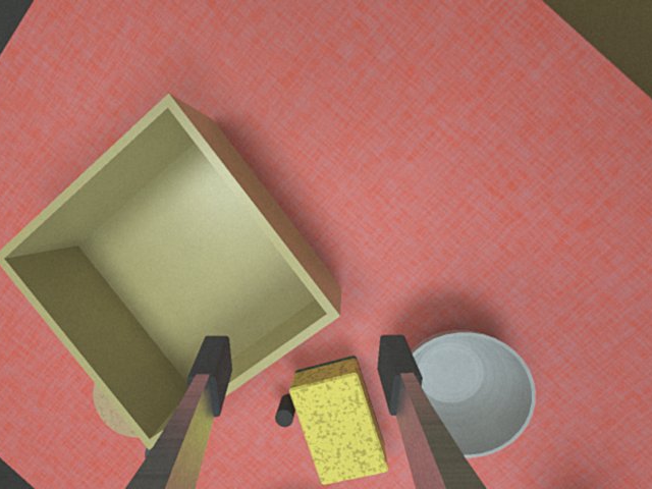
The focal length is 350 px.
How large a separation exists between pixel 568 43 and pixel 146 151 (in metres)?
0.380

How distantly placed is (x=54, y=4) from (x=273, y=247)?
1.084ft

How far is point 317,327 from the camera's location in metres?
0.274

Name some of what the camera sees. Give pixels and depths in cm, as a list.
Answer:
- cap (285, 412): 34.7 cm
- bowl (476, 389): 35.8 cm
- bin (169, 266): 36.2 cm
- sponge (338, 421): 33.4 cm

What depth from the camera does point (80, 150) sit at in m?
0.355

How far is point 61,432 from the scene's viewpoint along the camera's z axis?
1.314 feet

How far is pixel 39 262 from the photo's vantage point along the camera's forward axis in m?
0.311

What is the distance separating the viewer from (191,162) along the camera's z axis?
1.138 ft

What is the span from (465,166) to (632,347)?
0.235m

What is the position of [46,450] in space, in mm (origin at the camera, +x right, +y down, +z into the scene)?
(-341, 251, 405)

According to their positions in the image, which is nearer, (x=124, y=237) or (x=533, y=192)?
(x=533, y=192)

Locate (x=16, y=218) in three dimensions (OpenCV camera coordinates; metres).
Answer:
(-0.345, -0.029, 0.369)

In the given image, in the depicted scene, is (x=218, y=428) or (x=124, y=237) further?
(x=218, y=428)

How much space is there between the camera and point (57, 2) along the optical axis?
0.337 metres

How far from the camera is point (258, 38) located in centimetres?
33.1

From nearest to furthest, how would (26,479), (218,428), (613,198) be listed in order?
(613,198) < (218,428) < (26,479)

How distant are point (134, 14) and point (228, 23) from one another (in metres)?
0.096

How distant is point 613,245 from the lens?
337mm
